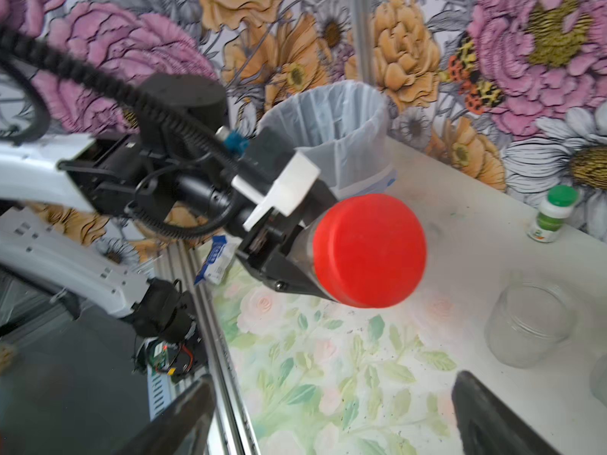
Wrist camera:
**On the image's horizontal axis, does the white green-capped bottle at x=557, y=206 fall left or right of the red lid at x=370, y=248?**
right

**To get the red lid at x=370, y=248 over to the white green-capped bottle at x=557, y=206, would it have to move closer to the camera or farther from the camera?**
farther

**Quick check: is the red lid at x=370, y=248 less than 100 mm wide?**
yes

